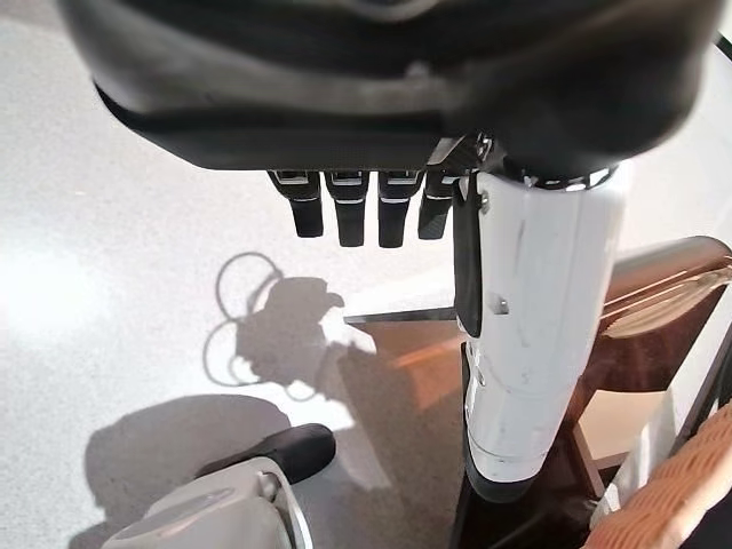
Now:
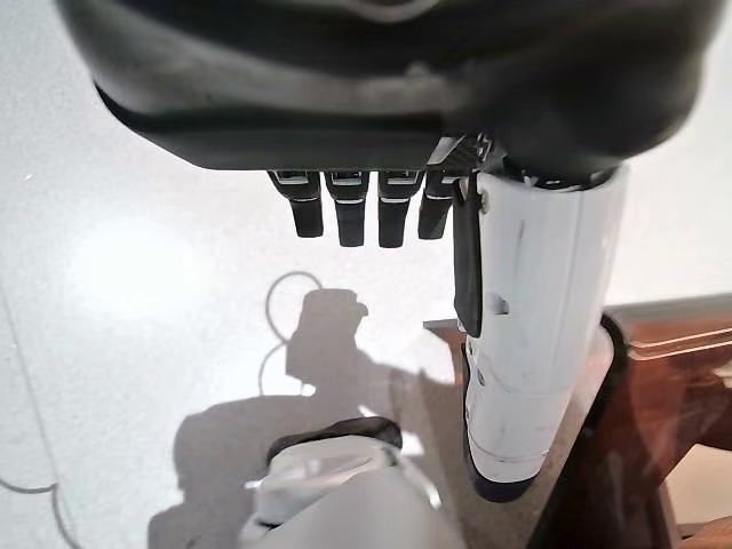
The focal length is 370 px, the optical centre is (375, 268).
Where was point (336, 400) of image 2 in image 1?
[260, 415]
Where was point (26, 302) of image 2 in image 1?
out of view
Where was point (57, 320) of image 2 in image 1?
out of view
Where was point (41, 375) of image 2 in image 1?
out of view
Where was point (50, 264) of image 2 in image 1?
out of view
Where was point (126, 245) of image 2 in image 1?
out of view
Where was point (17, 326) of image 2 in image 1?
out of view
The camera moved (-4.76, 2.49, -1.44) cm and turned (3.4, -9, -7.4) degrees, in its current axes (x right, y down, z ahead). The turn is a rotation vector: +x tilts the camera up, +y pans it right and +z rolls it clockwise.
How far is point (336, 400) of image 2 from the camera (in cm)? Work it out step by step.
In image 1: (260, 415)
Lens distortion: small
With the camera's turn undone = (260, 415) rotated by (-3.4, 9, 7.4) degrees = (300, 422)
Parallax in x = 300 - 336 = -36 px
Pixels from centre = 300 - 375 = -75 px
Depth = (focal length * move right - pixels from centre * move ahead) / parallax = (370 * (-4.76) - (-75) * (-1.44)) / (-36) = (-1761.2 - 108) / (-36) = -1869.2 / (-36) = 51.9 cm
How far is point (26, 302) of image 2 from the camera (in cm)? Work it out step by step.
In image 1: out of view, so can't triangulate
Estimated depth: about 50.6 cm
